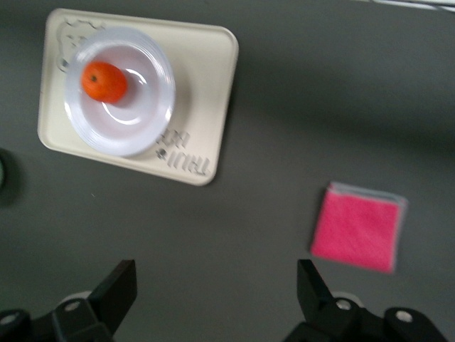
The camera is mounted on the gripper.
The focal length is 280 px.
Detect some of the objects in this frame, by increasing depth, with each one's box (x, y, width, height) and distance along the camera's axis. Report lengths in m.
pink cloth: [311, 183, 96, 90], 0.430 m
orange fruit: [81, 61, 46, 42], 0.457 m
cream plastic tray: [38, 9, 200, 176], 0.477 m
white bowl: [65, 27, 111, 129], 0.522 m

